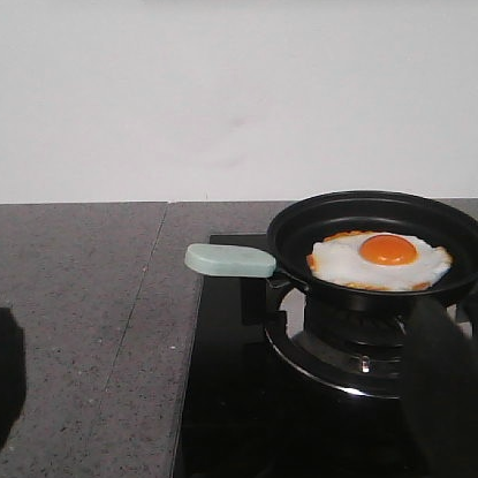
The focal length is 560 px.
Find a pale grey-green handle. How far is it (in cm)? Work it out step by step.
Pixel: (212, 259)
Edge pixels: (184, 258), (275, 264)
Size in pixels = √((275 - 184)² + (264 - 258)²) = 91 px
Physical size ≈ 6.3 cm
Depth = focal length × physical size / size in pixels = 560 × 6.3 / 91 = 38.8 cm
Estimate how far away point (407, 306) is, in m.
0.37
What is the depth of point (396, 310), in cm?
36.8
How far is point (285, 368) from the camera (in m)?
0.43
